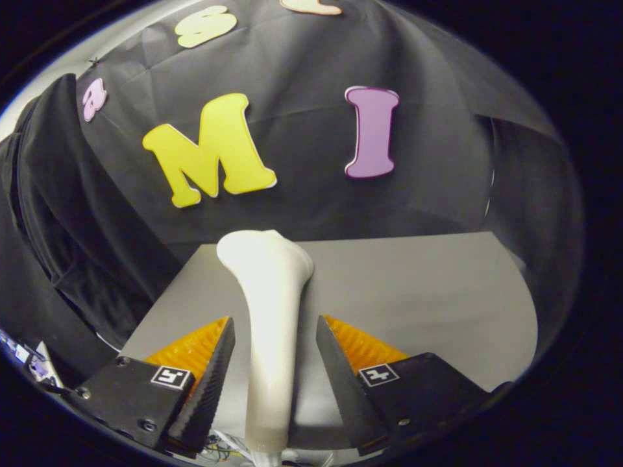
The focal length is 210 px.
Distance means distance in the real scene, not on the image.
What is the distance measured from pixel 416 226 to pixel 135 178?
88.4 centimetres

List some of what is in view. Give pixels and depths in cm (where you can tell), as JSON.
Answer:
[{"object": "steamer", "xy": [271, 311]}, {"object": "dark garment", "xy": [57, 214]}, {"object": "table", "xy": [427, 292], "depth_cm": 21.1}]

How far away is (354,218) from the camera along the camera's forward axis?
0.620 m

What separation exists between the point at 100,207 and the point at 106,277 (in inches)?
3.98

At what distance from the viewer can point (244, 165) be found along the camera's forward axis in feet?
1.521

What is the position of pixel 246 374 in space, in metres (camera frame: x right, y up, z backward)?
(-0.053, -0.149, -0.147)

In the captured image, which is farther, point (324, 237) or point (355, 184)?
point (324, 237)

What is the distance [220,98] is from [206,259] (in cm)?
40.9

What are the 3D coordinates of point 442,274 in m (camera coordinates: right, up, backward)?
(0.168, -0.056, -0.228)

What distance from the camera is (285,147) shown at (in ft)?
1.531

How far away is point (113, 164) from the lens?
15.68 inches

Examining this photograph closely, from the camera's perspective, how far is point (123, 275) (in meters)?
0.184

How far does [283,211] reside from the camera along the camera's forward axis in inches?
22.58

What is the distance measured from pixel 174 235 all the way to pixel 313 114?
576 mm

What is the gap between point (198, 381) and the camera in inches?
2.24

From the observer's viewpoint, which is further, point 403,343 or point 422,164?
point 422,164

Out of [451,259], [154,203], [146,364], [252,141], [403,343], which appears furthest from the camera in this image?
[154,203]

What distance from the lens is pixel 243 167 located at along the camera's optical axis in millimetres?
465
